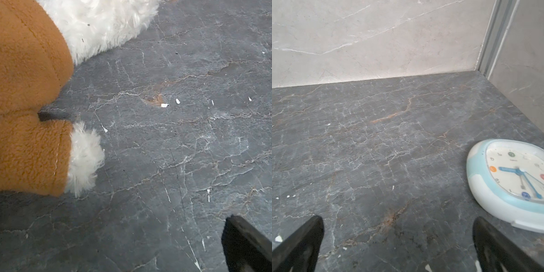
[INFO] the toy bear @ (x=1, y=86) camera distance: 11 centimetres
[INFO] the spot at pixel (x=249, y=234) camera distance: 9 centimetres
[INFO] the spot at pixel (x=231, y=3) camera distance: 31 centimetres
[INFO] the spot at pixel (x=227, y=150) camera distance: 20 centimetres
